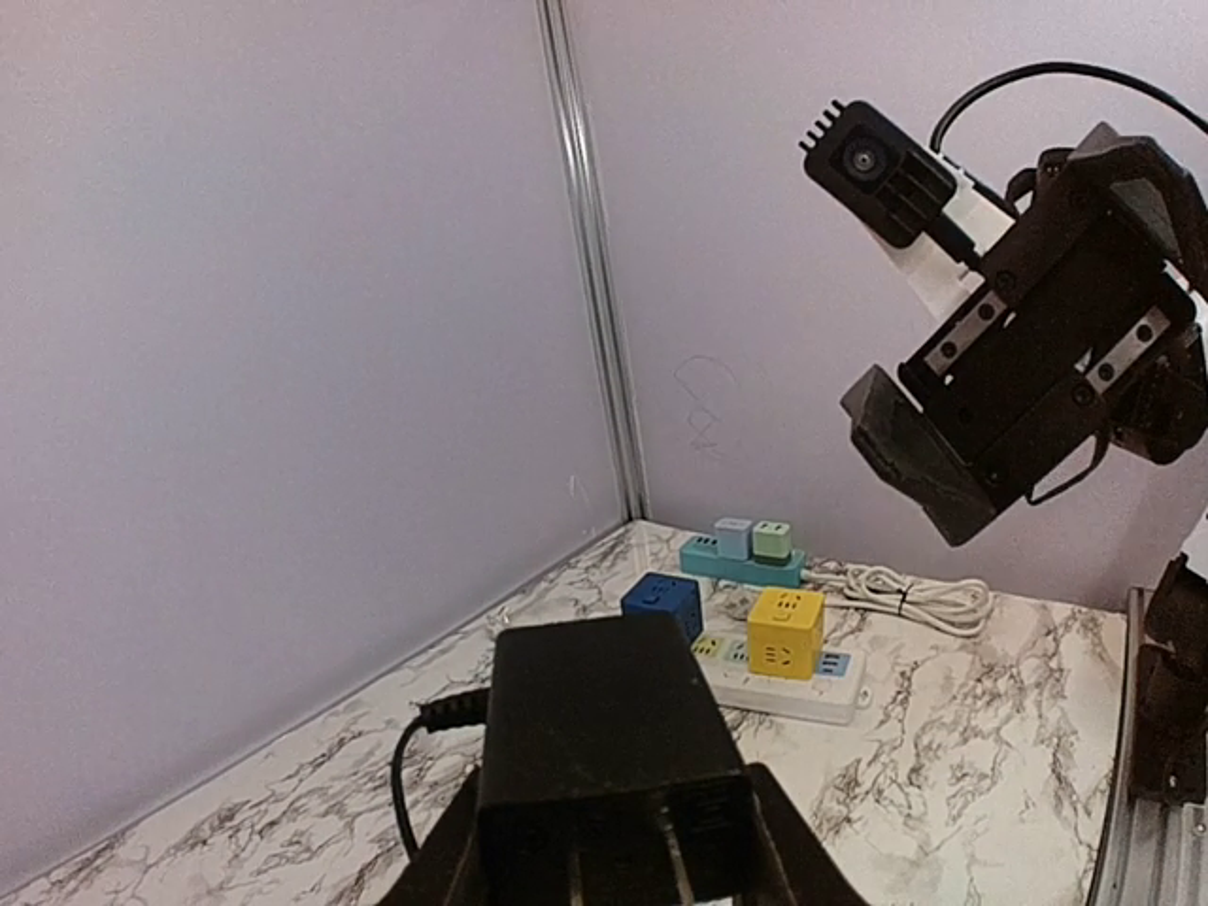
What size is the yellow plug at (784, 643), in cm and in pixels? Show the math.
Physical span ≈ 7.9 cm
Edge pixels: (783, 676), (787, 589)
Apparent span = sqrt((787 - 783)^2 + (676 - 589)^2) = 87 px
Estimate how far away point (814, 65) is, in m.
0.603
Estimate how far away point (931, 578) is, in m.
0.730
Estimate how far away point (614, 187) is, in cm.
84.5
